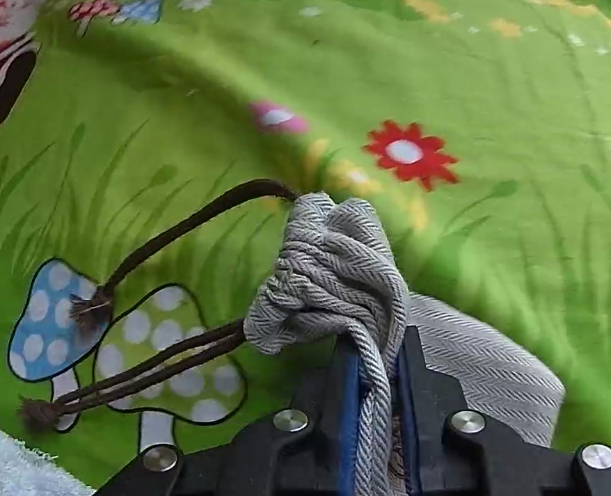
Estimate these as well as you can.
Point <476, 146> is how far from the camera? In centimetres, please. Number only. 17.3
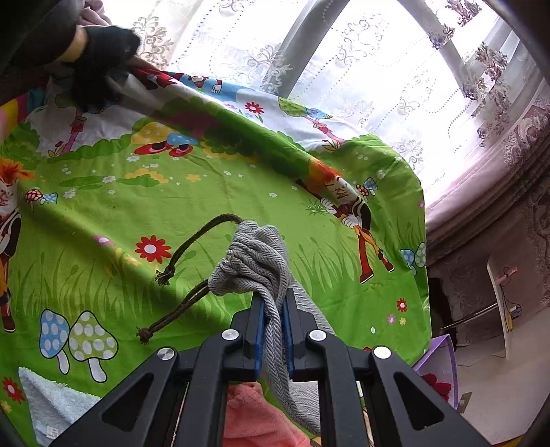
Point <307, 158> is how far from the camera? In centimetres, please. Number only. 32.9
